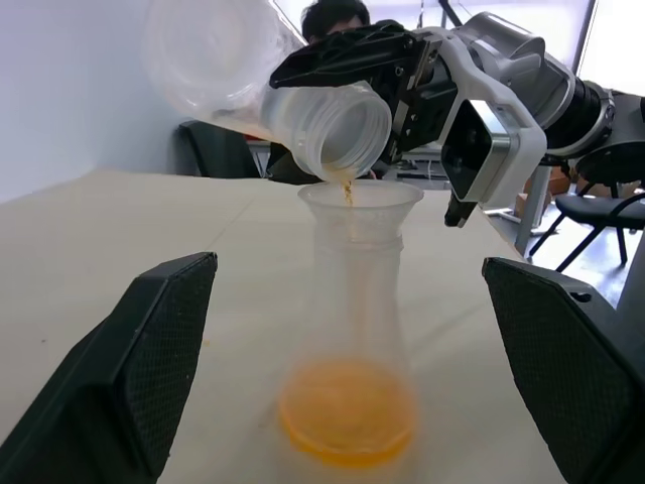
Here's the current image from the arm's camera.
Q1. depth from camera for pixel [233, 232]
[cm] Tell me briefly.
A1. Pixel [233, 232] is at a depth of 53.6 cm.

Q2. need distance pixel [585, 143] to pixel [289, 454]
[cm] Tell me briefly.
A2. Straight-line distance, pixel [585, 143] to pixel [289, 454]: 30.9 cm.

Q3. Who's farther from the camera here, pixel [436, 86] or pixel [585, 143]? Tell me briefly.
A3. Seen from the camera, of pixel [436, 86] and pixel [585, 143] the further one is pixel [585, 143].

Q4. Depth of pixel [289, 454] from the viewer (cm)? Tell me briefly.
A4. Pixel [289, 454] is at a depth of 21.7 cm.

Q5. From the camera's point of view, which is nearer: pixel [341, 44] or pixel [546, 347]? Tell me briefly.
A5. Between pixel [341, 44] and pixel [546, 347], the one that comes first in depth is pixel [546, 347].

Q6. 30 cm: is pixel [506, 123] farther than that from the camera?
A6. nope

